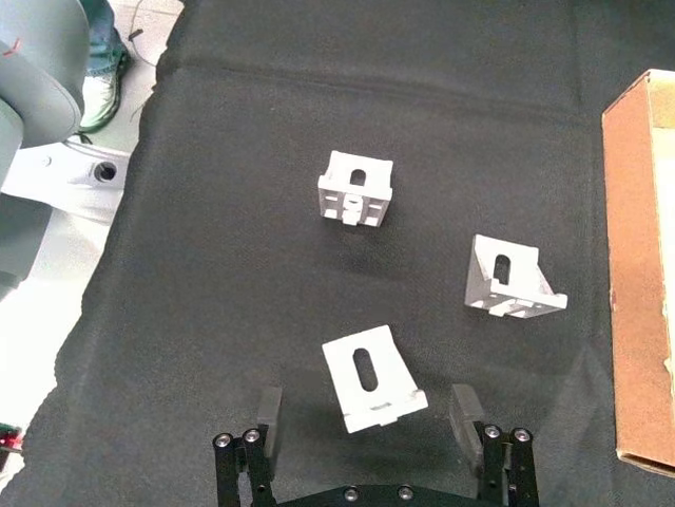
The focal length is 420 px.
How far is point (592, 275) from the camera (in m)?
0.230
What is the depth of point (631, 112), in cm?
22.9
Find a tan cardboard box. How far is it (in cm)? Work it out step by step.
Position in the image: (638, 124)
Opposite edges: (638, 79), (638, 465)
Apparent span = 465 - 79 = 386 px
Physical span ≈ 19.9 cm
Distance from the camera = focal length × physical span / apparent span = 420 × 19.9 / 386 = 21.7 cm
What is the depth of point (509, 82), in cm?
26.2
